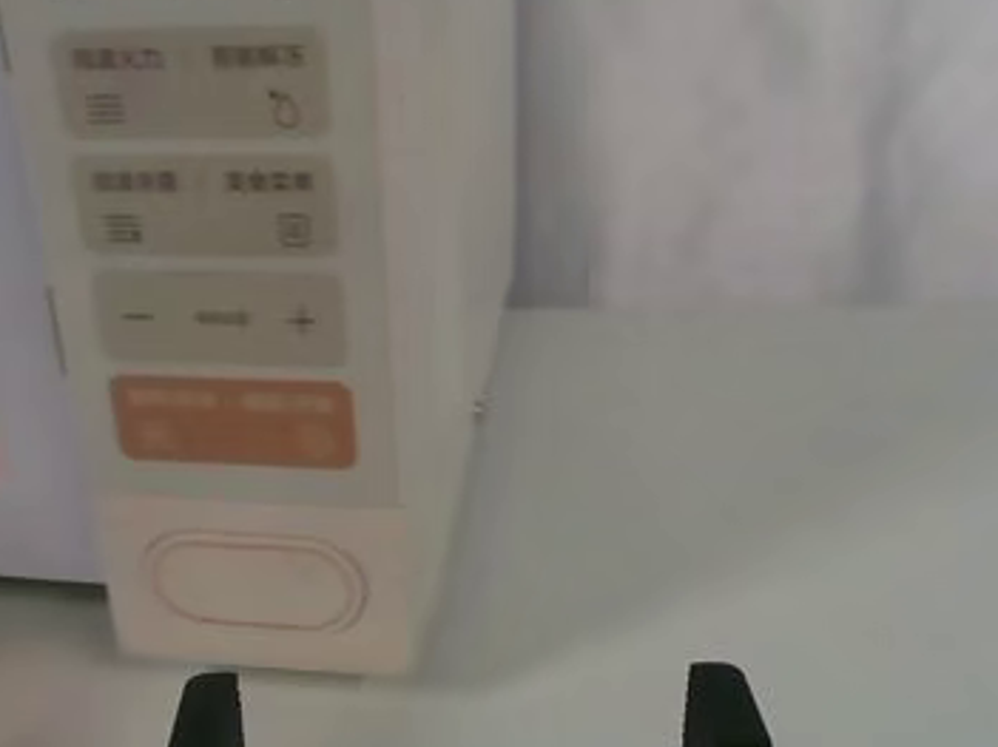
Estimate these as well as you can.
The object referred to as the pill-shaped button at 251,580 is roughly 0.057 m long.
Looking through the camera, the pill-shaped button at 251,580 is about 0.280 m away.
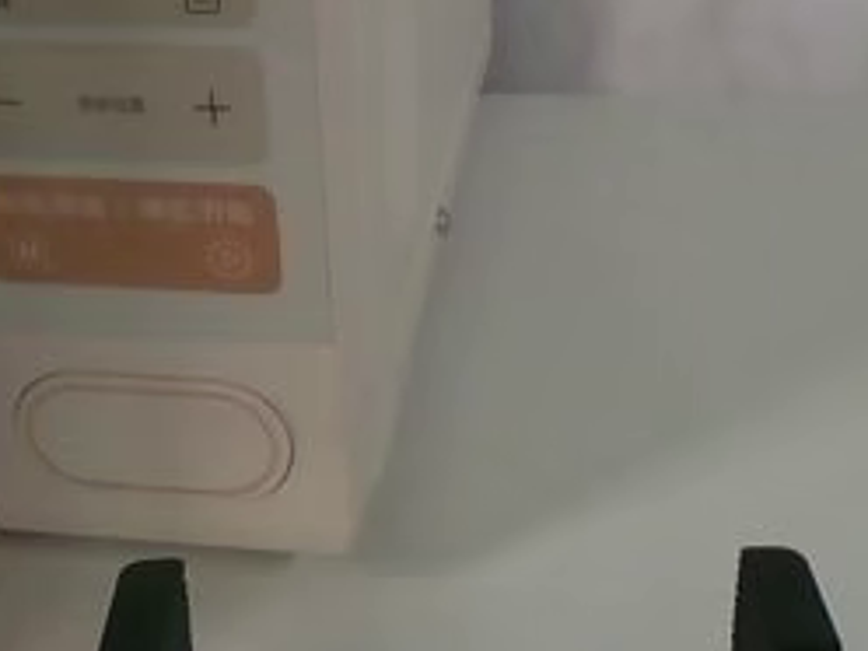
The object referred to as the button at 162,432 is roughly 0.055 m long.
Looking through the camera, the button at 162,432 is about 0.275 m away.
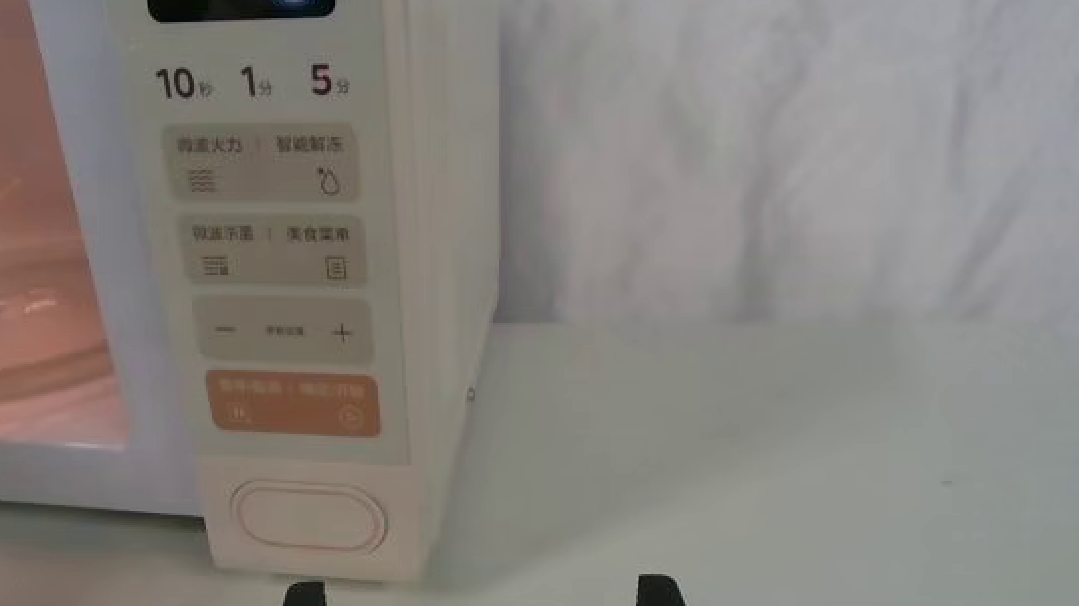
The object referred to as the orange key at 297,403 is roughly 0.058 m long.
Looking through the camera, the orange key at 297,403 is about 0.257 m away.
